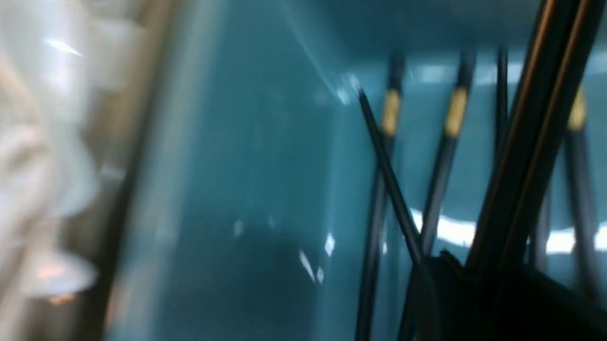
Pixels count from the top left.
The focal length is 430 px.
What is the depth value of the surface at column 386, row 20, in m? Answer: It's roughly 0.194 metres from the lens.
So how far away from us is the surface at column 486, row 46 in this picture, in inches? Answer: Close to 7.7 inches.
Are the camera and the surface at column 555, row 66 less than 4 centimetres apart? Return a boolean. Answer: False
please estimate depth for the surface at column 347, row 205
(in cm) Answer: Maybe 21.0 centimetres.
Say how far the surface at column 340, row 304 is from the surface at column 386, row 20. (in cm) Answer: They're about 13.2 centimetres apart.
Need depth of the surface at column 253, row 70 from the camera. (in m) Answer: About 0.175 metres from the camera.
